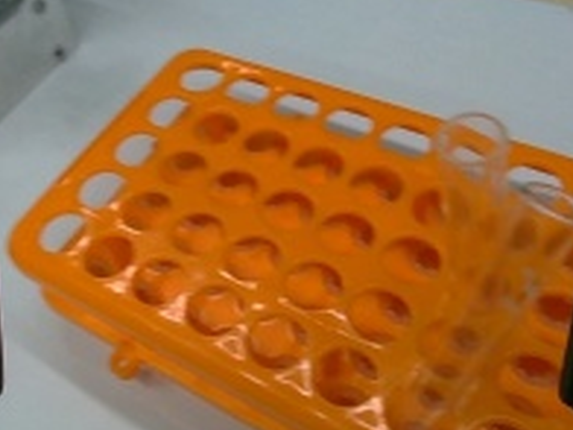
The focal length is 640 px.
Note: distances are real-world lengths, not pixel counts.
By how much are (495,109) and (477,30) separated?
58 millimetres

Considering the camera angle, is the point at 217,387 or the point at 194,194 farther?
the point at 194,194

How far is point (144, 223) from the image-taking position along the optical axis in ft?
0.737

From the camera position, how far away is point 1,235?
0.285 meters

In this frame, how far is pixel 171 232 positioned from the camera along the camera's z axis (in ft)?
0.711

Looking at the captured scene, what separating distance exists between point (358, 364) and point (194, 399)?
0.243 feet

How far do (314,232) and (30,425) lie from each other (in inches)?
5.10

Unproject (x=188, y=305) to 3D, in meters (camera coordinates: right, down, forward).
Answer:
(-0.031, 0.029, 0.199)

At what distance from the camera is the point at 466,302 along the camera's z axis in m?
0.193

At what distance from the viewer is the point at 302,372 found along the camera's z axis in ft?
0.599

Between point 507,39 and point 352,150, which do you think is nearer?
point 352,150

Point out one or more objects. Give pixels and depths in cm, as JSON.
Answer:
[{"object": "orange rack", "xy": [285, 244], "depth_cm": 21.0}]

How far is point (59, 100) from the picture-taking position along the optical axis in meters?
0.338

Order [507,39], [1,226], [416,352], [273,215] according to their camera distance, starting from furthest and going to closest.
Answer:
[507,39] > [1,226] > [273,215] > [416,352]

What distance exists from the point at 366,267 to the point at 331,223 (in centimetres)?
2.2

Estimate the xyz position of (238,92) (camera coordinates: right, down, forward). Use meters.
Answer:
(-0.022, -0.055, 0.285)

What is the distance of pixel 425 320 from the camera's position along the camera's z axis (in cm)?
19.2

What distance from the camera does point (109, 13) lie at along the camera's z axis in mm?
382
